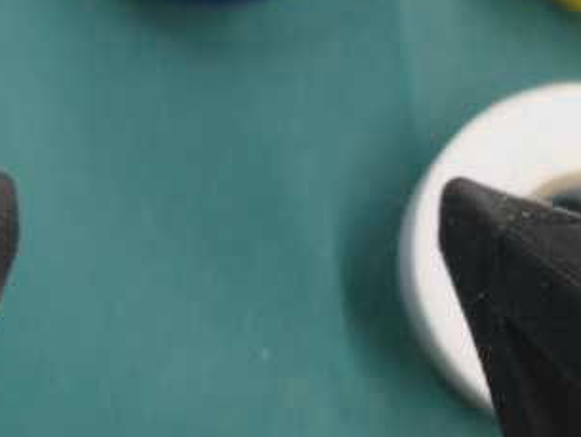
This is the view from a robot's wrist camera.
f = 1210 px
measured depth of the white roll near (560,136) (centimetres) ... 26.6
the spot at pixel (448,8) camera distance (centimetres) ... 28.9
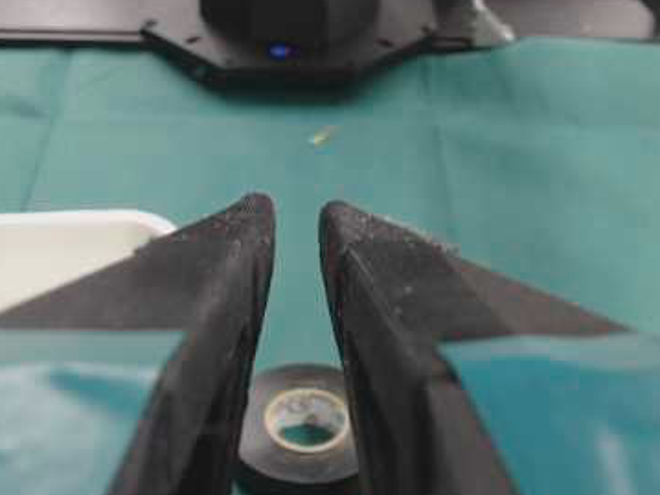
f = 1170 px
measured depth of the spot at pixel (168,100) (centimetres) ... 74.6
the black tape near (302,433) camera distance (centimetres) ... 51.9
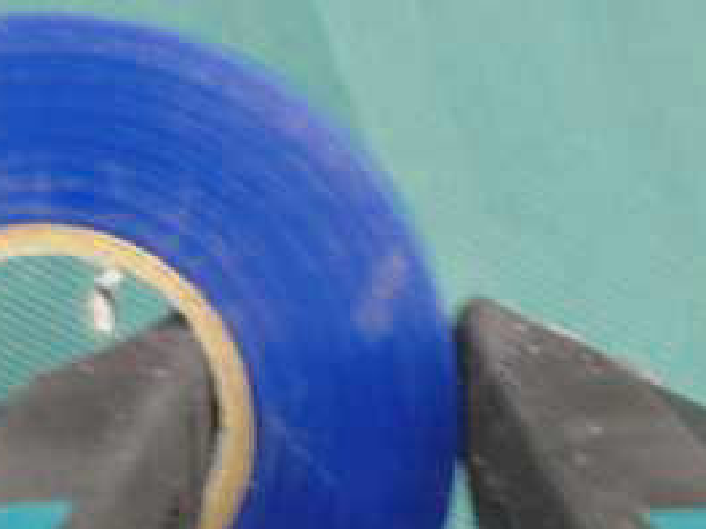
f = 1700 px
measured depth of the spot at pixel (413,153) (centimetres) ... 23.1
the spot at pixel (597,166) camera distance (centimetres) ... 22.9
